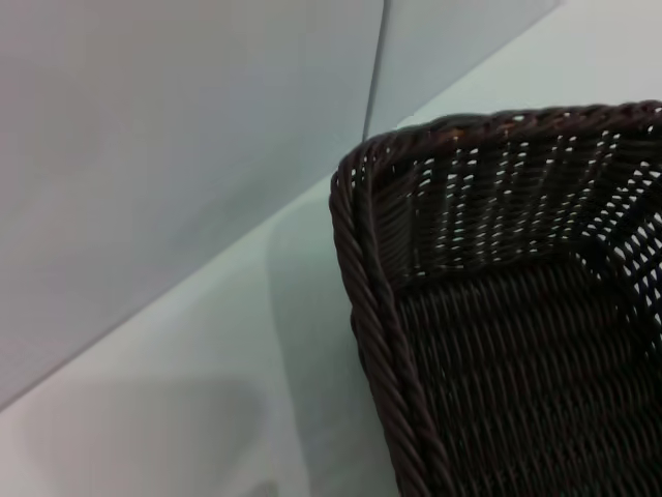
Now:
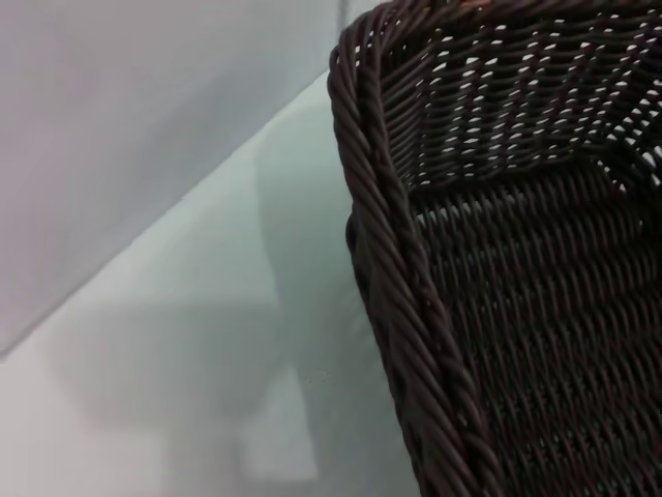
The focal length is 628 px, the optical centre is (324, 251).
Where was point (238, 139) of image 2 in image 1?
[256, 221]
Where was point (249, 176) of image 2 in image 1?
[263, 255]
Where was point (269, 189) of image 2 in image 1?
[279, 268]
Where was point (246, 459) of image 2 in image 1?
out of view
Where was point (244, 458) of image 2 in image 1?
out of view
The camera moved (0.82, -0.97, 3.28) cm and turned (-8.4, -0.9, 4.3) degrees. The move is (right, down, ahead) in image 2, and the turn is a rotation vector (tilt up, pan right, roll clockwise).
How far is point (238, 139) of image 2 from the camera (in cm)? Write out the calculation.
Same point in image 1: (256, 221)
Lens distortion: small
Corrected for the turn = (256, 221) rotated by (8.4, 0.9, -4.3) degrees = (259, 133)
Disparity in x = 259 - 238 = 21 px
Pixels from centre = 259 - 324 = -65 px
Depth = (focal length · move right - pixels from centre · move ahead) / disparity = (628 · 0.82 - (-65) · 3.28) / 21 = (514.96 - (-213.2)) / 21 = 728.16 / 21 = 34.7 cm
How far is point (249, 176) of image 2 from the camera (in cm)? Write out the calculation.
Same point in image 1: (263, 255)
Lens distortion: small
Corrected for the turn = (263, 255) rotated by (8.4, 0.9, -4.3) degrees = (269, 167)
Disparity in x = 269 - 249 = 20 px
Pixels from centre = 269 - 324 = -55 px
Depth = (focal length · move right - pixels from centre · move ahead) / disparity = (628 · 0.82 - (-55) · 3.28) / 20 = (514.96 - (-180.4)) / 20 = 695.36 / 20 = 34.8 cm
